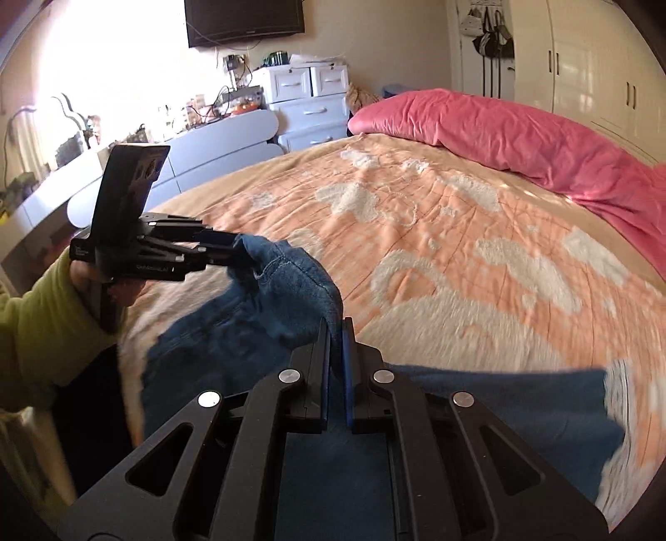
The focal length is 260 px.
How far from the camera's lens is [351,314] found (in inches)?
10.23

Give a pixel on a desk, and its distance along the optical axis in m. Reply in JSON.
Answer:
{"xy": [187, 153], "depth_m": 1.001}

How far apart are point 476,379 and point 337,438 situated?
124 mm

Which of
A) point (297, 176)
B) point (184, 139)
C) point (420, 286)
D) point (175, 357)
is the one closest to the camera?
point (175, 357)

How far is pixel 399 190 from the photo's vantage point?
44.8 centimetres

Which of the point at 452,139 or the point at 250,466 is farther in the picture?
the point at 452,139

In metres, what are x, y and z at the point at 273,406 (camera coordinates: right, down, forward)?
(-0.017, 0.041, 0.065)

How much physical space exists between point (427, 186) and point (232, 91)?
1205 mm

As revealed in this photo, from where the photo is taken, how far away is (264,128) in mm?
1180

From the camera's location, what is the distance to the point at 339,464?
0.14 meters

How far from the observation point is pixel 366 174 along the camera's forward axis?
490 mm

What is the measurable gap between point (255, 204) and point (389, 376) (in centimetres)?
43.7

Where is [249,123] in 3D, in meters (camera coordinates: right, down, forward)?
(-0.422, -0.729, 1.121)

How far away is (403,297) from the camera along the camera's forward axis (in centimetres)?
26.7

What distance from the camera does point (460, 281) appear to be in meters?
0.28

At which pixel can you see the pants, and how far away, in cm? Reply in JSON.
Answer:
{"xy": [266, 316], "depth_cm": 22.9}

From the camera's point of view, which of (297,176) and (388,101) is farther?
(388,101)

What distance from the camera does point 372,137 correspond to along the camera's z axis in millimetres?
746

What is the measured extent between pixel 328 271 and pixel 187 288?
0.614 feet
